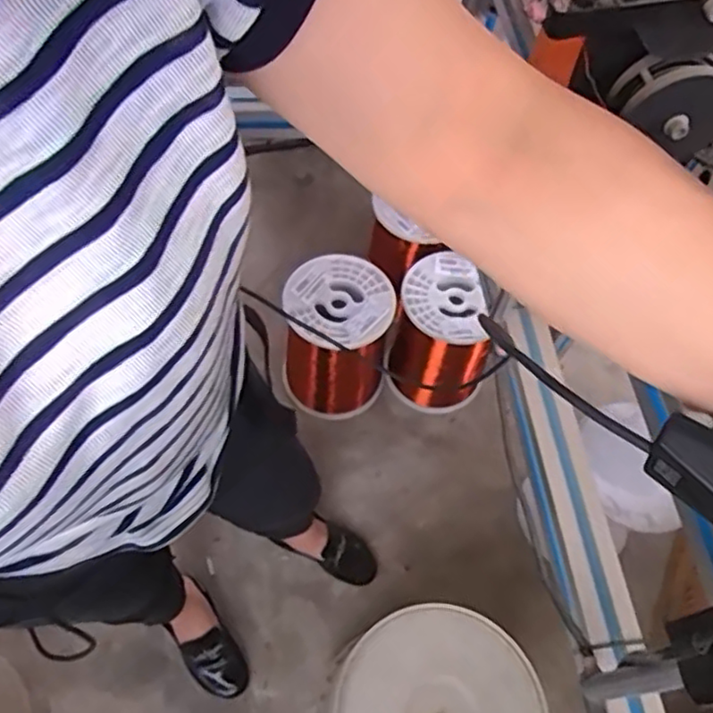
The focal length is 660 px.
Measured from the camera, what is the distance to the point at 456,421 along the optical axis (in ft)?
4.788

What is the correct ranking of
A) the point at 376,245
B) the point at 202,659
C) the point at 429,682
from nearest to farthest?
the point at 429,682 < the point at 202,659 < the point at 376,245

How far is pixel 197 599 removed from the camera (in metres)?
1.172

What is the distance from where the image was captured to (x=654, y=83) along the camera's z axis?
0.329 meters

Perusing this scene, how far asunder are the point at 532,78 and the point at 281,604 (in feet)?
3.826

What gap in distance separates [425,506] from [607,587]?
87.2 cm

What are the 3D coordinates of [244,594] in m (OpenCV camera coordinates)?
(-0.215, 0.457, 1.263)

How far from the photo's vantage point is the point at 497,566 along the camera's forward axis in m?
1.288

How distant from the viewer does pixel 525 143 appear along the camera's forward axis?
0.254 meters

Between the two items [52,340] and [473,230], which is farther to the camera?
[473,230]

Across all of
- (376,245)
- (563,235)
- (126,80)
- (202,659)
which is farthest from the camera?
(376,245)

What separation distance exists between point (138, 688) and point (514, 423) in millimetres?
959

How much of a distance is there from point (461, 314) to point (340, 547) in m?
0.505

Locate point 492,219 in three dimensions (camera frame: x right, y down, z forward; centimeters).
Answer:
(5.5, -5.6, 26.7)

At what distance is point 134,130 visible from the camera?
21.6 cm

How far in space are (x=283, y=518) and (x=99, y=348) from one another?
656 mm

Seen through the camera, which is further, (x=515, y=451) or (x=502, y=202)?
(x=515, y=451)

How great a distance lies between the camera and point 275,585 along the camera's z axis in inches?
50.09

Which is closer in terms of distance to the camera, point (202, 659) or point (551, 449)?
point (551, 449)

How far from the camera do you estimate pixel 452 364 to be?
146.1 centimetres

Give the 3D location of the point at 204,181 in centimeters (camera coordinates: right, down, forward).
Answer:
(-5.7, -6.6, 24.8)

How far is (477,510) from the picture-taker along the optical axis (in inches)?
53.50

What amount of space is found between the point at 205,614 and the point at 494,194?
1.094m
